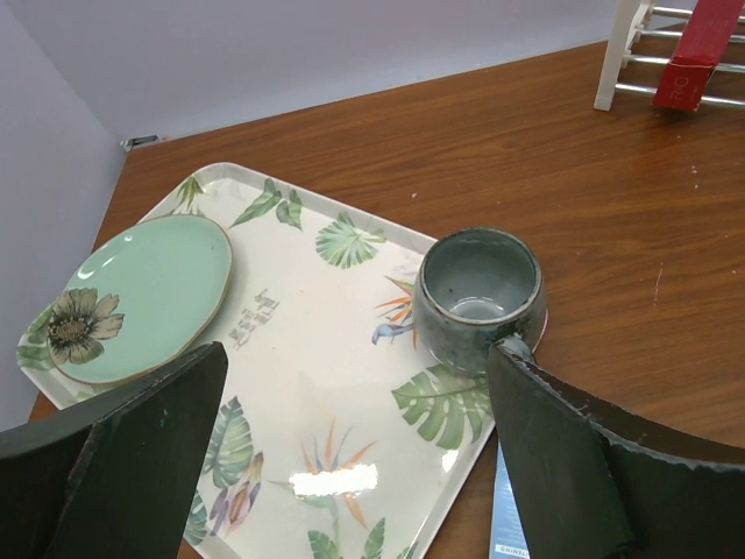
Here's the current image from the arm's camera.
Relative to the gripper's fingertips, which is farther away, the green plate at <130, 309> or the mug? the green plate
Suppose the gripper extends 0.13m forward. Do the fingertips end up beyond the point level with the leaf-patterned tray at <347, 441>? yes
quick one: does the leaf-patterned tray at <347, 441> move right or left to get to the green plate at <130, 309>? left
